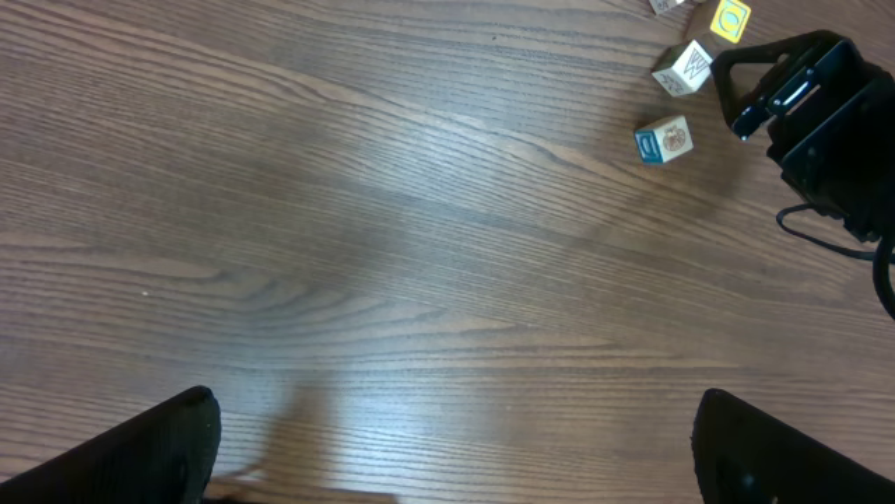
> Tell me the sideways distance I'd have to cover to line up with the pale wooden cube at (706, 20).
211 mm to the right
> How far vertically does the pale wooden cube at (706, 20) sit from the gripper's forward line, in the gripper's own frame?
81 mm up
> Give the straight-line distance between the block at (663, 139) and the tool tip.
355 mm
> In the direction the gripper is pointing, how far off is the pale wooden cube at (706, 20)?
347 mm
